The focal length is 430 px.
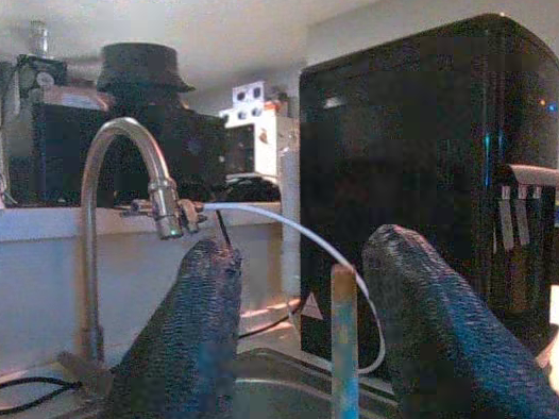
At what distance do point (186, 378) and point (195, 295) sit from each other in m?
0.02

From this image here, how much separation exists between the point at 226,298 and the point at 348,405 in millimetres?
69

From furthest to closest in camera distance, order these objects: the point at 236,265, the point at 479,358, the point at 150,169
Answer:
the point at 150,169
the point at 236,265
the point at 479,358

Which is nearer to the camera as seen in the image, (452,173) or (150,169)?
(150,169)

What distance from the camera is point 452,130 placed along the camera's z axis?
0.49m

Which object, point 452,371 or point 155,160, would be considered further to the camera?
point 155,160

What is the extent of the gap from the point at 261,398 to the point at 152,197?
348mm

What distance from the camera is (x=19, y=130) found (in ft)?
2.03

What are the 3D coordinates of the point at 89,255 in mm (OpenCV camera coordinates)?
(-222, 55, 496)

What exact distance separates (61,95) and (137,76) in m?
0.13

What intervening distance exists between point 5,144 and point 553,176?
0.80 meters

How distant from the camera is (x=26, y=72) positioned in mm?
698

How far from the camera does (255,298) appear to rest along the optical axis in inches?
30.98

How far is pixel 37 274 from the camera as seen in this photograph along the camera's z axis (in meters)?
0.50

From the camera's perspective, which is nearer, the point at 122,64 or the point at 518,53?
the point at 518,53

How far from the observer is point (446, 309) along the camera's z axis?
6.9 cm

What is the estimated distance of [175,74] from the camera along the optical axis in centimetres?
75.6

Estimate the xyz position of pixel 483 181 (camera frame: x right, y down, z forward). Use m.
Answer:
(0.220, -0.030, 0.471)

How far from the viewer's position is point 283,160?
0.69m

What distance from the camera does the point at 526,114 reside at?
0.51 meters

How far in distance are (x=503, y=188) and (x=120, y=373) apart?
1.697ft

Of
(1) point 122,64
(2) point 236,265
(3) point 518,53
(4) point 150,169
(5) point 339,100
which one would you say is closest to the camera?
(2) point 236,265

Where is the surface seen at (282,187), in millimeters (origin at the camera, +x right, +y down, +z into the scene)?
(4, -34, 694)
